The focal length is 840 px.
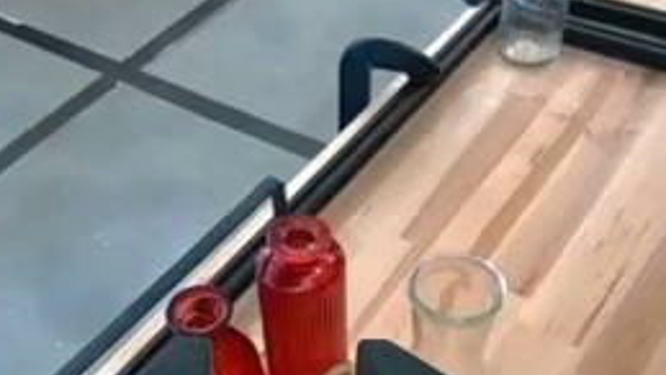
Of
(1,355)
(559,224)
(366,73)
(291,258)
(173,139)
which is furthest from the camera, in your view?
(173,139)

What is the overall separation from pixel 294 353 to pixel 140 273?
141.6 cm

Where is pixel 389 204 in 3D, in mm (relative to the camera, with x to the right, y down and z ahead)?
(46, 15, 729)

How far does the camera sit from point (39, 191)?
2.053m

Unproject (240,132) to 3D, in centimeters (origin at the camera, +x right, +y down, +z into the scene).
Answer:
(-25.2, -14.5, 221.3)

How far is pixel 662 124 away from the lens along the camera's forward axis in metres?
0.799

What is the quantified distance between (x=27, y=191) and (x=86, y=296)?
0.427 m

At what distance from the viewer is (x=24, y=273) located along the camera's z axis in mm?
1838

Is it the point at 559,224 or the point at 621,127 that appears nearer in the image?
the point at 559,224

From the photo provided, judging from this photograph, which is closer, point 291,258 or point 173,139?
point 291,258

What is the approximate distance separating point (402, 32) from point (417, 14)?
0.108 meters

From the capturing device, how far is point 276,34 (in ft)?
8.421

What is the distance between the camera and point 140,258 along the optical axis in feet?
6.146

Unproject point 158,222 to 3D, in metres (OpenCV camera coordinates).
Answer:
(-0.422, 0.084, 1.961)

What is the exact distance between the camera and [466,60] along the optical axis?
2.911 ft

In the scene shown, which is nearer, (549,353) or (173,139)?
(549,353)

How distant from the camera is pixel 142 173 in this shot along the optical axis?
2100mm

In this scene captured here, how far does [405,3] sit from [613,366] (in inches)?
85.86

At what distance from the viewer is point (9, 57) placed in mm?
2517

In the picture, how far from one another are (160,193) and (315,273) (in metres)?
1.637

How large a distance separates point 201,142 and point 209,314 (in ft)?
5.795

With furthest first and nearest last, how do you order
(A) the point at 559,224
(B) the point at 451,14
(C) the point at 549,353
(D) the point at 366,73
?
(B) the point at 451,14, (D) the point at 366,73, (A) the point at 559,224, (C) the point at 549,353

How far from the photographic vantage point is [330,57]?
8.074 ft
